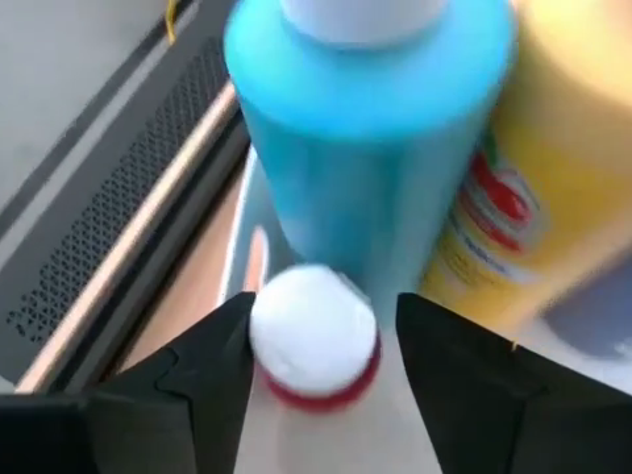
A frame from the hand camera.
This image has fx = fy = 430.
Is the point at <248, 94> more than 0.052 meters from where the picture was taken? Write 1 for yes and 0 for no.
1
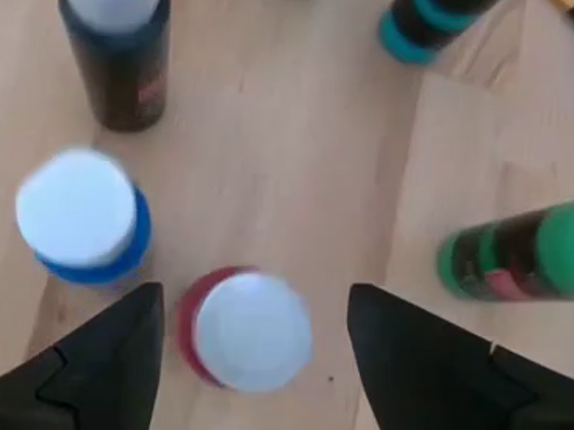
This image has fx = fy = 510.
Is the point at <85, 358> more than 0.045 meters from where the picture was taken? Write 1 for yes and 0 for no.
1
